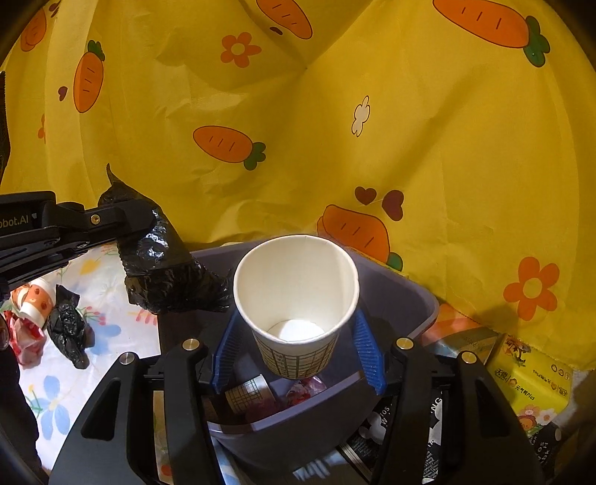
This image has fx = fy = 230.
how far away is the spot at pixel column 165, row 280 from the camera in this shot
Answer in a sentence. That's 11.6 cm.
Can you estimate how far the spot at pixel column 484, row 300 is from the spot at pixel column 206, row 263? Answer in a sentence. It comes to 37.5 cm.
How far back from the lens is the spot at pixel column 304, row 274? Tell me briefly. Roughly 14.0 cm.
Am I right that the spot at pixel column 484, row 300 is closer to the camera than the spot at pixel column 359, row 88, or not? yes
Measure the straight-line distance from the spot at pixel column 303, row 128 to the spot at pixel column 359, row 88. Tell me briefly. approx 17.4 cm
